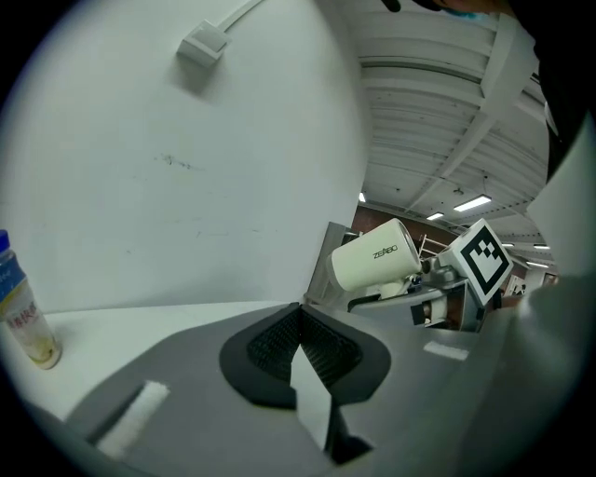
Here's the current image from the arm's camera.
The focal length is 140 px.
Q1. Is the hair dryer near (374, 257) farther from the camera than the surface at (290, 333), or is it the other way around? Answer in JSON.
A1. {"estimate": "hair dryer near (374, 257)"}

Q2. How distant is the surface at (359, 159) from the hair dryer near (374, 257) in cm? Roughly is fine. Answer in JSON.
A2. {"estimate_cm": 175}

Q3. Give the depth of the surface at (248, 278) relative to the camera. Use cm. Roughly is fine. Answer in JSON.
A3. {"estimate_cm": 50}

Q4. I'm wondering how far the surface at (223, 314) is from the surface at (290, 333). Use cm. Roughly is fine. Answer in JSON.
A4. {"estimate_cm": 30}

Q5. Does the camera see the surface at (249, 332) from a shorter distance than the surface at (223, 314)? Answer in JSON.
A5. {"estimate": true}

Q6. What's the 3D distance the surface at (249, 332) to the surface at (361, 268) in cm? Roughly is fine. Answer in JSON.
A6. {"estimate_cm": 13}

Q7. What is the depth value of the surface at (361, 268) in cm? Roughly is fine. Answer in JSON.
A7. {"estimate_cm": 15}

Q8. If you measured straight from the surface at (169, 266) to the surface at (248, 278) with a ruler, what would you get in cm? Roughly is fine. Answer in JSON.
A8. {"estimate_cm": 28}

